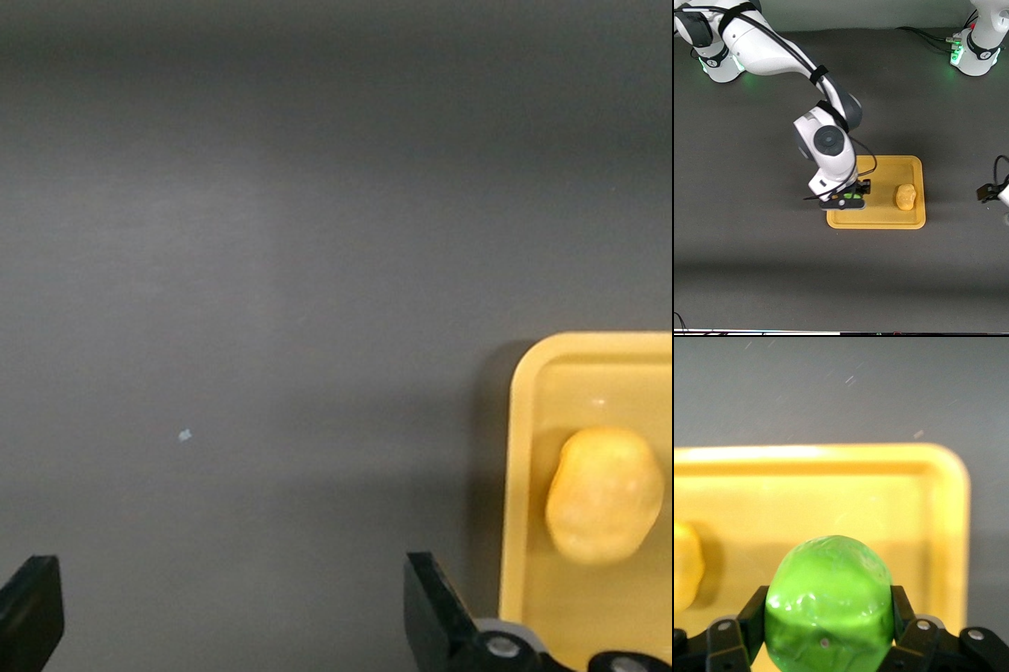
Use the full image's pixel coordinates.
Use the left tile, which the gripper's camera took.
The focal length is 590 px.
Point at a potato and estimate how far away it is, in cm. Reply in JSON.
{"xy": [603, 495], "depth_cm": 36.9}
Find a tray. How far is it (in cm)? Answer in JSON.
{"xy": [525, 501], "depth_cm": 39.5}
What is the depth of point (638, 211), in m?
0.394
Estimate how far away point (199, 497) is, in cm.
43.7
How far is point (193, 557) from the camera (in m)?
0.444
